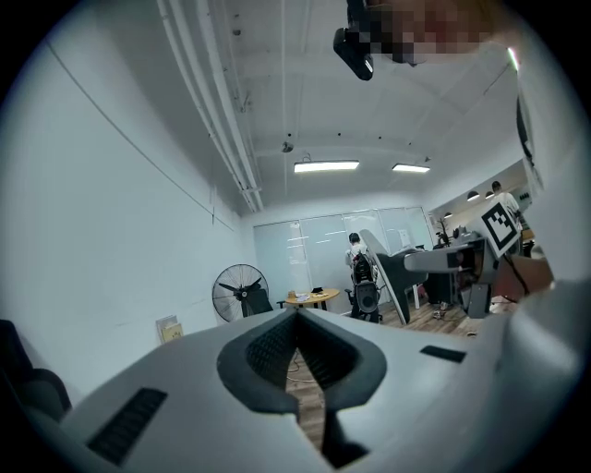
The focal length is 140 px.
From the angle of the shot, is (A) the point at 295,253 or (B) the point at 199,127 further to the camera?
(A) the point at 295,253

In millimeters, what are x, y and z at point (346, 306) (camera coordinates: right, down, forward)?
(1197, 1538, 2883)

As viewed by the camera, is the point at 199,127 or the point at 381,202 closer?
the point at 199,127

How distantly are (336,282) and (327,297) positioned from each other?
107.4cm

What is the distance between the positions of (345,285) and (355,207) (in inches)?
80.43

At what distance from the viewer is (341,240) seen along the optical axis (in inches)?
129.35

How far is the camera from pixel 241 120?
1.478 meters

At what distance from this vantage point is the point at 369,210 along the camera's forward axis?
354.7 centimetres

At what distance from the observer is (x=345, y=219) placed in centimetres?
344.2

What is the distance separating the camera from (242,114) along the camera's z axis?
145.6 cm

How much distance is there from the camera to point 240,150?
152.5 cm

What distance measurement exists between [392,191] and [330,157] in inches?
95.79

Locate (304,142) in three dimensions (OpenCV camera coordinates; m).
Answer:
(0.215, -2.056, 2.620)

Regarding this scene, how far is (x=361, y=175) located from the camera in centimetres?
379.5

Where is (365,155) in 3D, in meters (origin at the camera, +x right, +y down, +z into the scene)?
(1.829, -2.149, 3.045)

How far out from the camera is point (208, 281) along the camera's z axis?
144.1 centimetres

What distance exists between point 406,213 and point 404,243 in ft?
3.306

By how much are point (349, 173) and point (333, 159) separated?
0.873 meters

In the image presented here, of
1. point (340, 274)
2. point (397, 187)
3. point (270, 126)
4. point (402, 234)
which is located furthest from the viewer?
point (397, 187)

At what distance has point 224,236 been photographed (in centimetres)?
220.2

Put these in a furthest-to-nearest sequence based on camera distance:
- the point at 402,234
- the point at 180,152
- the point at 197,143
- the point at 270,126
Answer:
the point at 402,234, the point at 270,126, the point at 197,143, the point at 180,152

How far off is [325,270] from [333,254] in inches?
16.65

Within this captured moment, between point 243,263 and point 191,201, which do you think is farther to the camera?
point 243,263
